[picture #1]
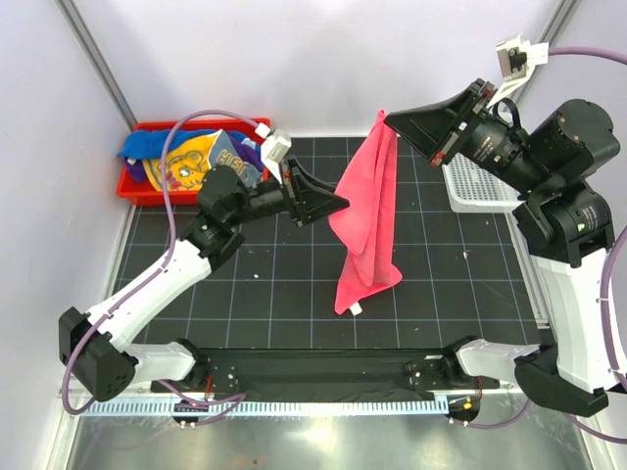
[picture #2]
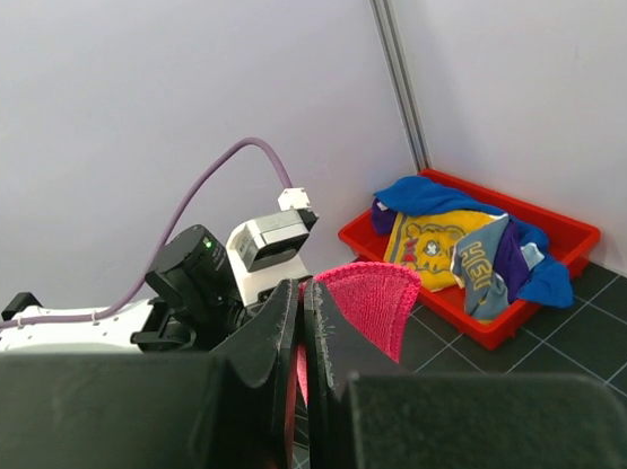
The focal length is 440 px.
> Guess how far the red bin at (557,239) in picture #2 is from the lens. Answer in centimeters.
Close to 82.4 centimeters.
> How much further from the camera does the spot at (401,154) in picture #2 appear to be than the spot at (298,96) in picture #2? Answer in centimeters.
Roughly 18.1 centimeters.
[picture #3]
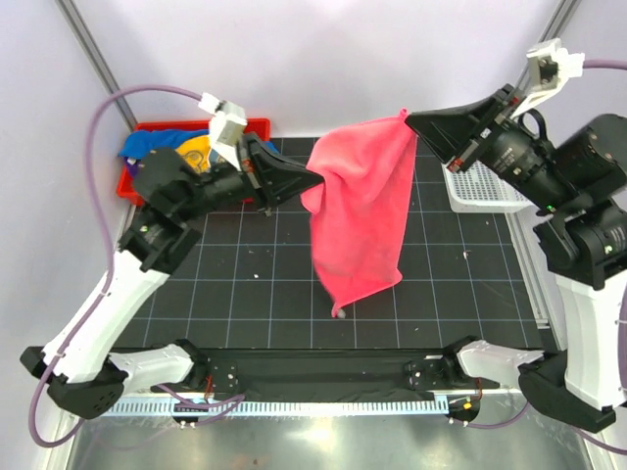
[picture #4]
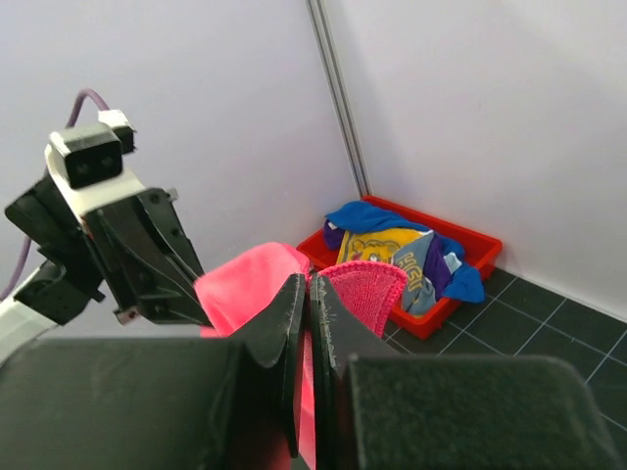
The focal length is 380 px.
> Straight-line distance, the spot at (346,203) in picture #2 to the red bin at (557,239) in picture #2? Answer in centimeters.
The distance is about 44.1 centimeters.
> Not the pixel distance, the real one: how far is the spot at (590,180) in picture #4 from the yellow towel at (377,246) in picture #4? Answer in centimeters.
approx 50.0 centimeters
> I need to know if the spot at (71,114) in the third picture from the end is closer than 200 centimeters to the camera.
Yes
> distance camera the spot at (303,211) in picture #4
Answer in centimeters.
It's 105.8 centimeters away.
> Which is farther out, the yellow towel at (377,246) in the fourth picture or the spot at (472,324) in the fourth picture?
the yellow towel at (377,246) in the fourth picture
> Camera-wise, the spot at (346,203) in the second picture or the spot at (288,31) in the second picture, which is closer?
The spot at (288,31) in the second picture is the nearer one.
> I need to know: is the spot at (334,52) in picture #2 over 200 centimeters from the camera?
No
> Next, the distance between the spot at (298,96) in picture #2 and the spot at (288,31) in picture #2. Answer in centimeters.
I'd say 11.9 centimeters.
